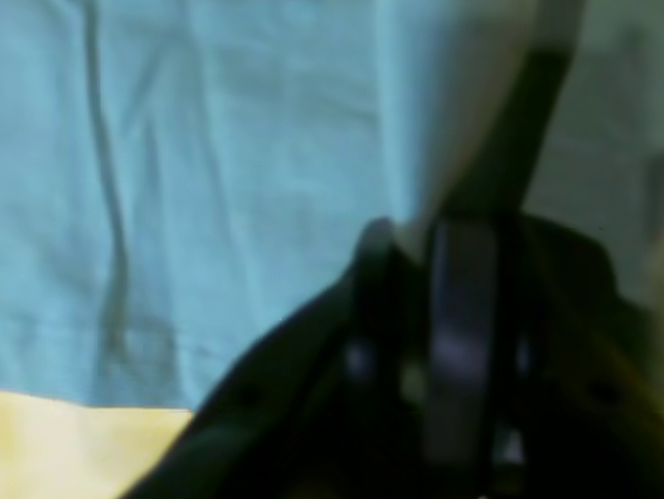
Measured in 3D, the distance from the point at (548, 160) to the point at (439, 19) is 29 millimetres.
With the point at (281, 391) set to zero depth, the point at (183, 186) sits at 83 millimetres.
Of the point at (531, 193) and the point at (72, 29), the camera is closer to the point at (531, 193).
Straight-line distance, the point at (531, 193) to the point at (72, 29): 106 millimetres.
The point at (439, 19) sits 127 millimetres from the camera.
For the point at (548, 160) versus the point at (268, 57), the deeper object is the point at (268, 57).
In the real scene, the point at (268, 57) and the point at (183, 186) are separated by 33 millimetres, point to point.
